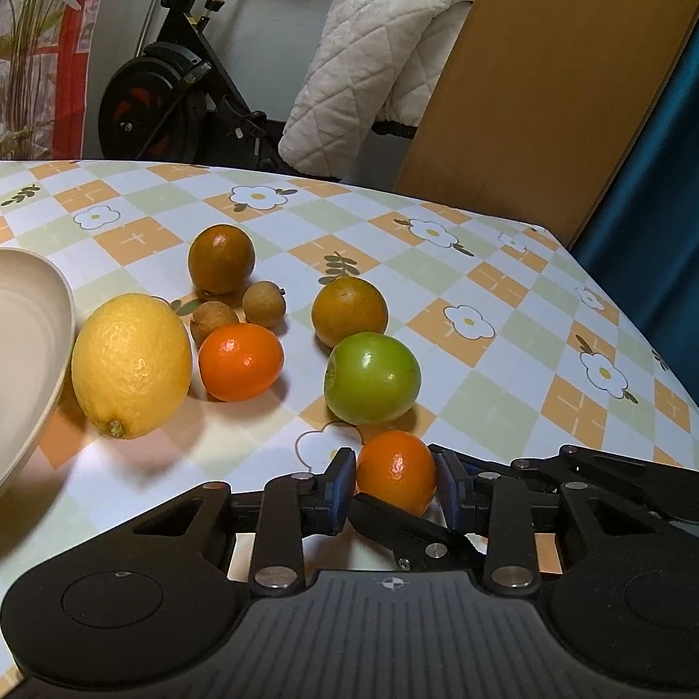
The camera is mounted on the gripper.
From the camera's viewpoint, the closer of the green apple and the large lemon located at [133, 350] is the large lemon.
For the green apple, the width is 4.6 centimetres.
The distance between the lens and the exercise bike is 82.8 centimetres.
